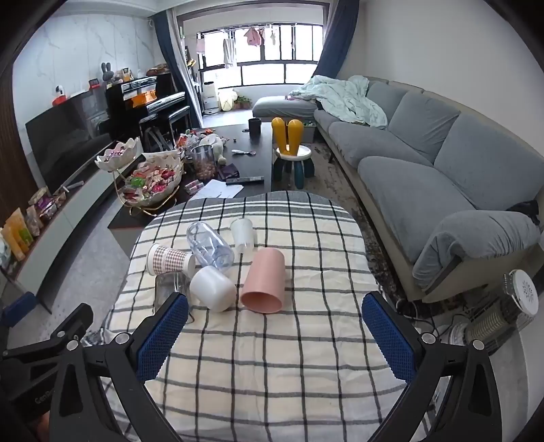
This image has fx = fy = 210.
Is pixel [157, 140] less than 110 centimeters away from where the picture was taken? Nope.
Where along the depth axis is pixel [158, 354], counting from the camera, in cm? ~6.8 centimeters.
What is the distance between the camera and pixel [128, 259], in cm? ~107.1 centimeters.
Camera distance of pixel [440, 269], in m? ~0.484 meters.
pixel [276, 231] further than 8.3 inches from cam Yep.
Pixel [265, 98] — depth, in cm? ~244.8 centimeters.
